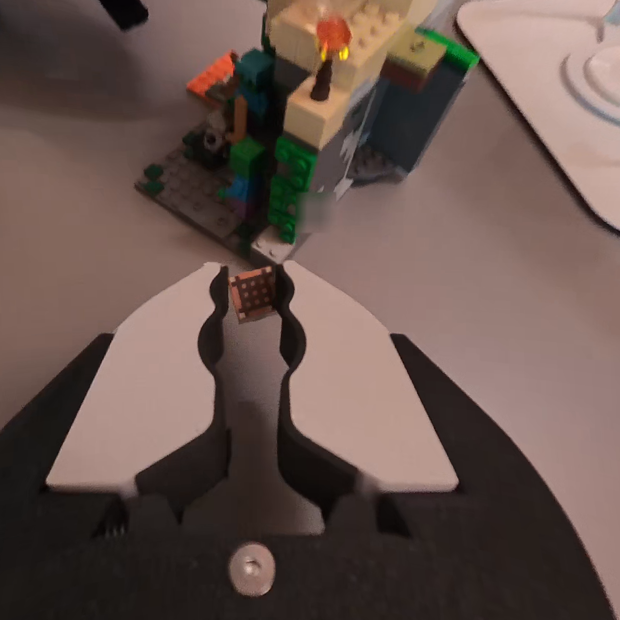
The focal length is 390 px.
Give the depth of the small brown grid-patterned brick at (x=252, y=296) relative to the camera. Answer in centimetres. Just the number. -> 13.6
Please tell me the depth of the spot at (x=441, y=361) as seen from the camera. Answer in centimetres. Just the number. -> 19.8
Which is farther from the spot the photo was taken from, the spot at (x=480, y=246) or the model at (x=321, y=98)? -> spot at (x=480, y=246)
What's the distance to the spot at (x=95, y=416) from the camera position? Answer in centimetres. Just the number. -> 7.0
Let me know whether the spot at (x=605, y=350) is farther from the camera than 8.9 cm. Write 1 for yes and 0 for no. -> 1
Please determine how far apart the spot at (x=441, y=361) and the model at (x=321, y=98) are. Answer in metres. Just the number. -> 0.129
